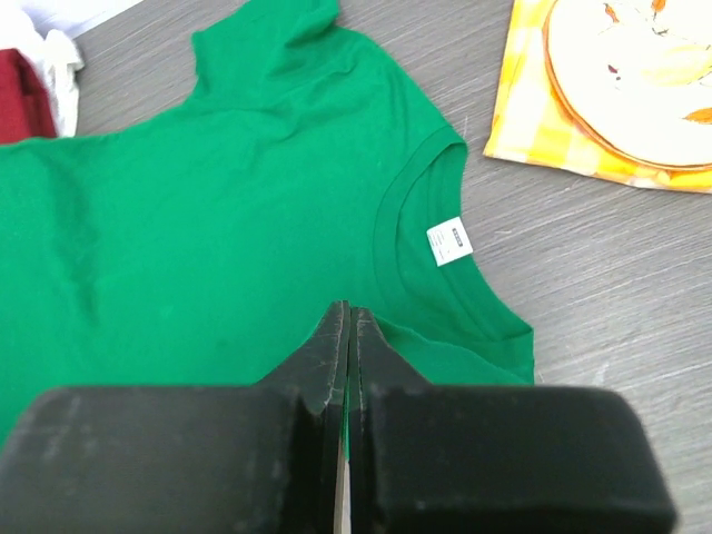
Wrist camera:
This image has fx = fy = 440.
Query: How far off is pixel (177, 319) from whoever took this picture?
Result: 15.9 in.
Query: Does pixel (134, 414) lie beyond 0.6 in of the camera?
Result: Yes
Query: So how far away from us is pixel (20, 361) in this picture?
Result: The depth is 17.3 in.
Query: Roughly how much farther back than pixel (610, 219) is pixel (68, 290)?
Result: 4.0 in.
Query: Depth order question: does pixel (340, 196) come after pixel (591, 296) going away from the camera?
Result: Yes
